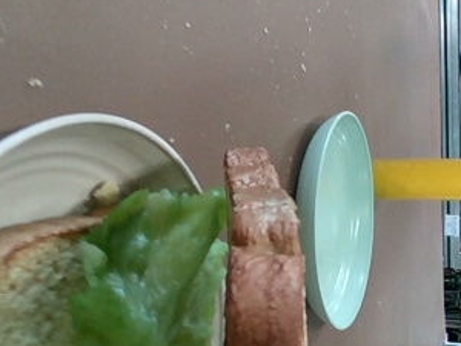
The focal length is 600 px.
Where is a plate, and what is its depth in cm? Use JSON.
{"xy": [334, 196], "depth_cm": 57.9}
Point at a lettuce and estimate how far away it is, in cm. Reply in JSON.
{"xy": [143, 316], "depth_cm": 21.6}
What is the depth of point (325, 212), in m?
0.552
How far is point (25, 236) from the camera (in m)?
0.199
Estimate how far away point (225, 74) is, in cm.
37.6
